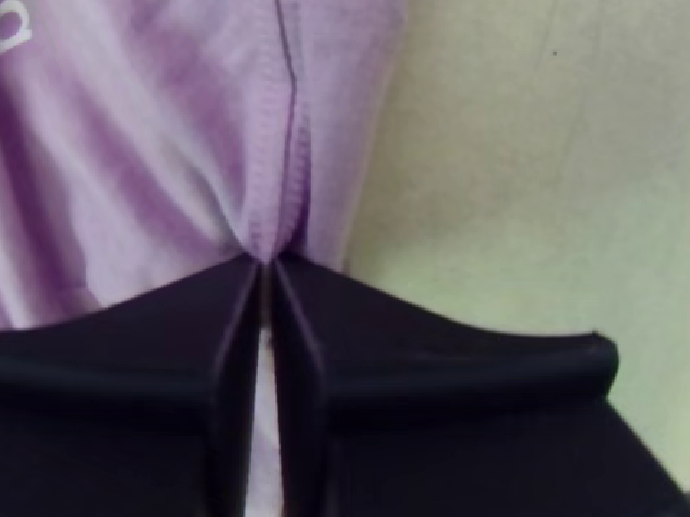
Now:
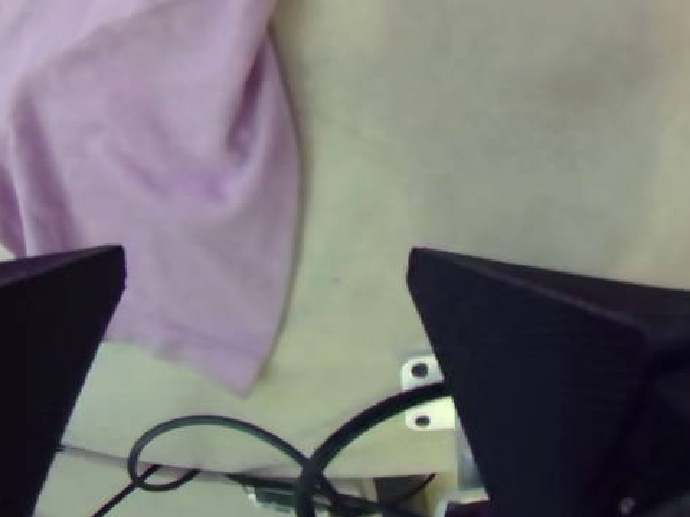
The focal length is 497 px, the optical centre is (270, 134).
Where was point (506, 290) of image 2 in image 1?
on the gripper
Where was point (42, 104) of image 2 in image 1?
hidden
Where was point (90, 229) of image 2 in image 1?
out of view
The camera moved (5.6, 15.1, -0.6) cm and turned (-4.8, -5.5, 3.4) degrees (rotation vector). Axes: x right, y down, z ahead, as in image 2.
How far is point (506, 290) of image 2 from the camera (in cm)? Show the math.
Same point in image 1: it moves with the camera, so can't triangulate
Estimated depth: about 6.9 cm
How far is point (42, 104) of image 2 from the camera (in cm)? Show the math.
Same point in image 1: hidden, so can't triangulate
Estimated depth: about 17.9 cm
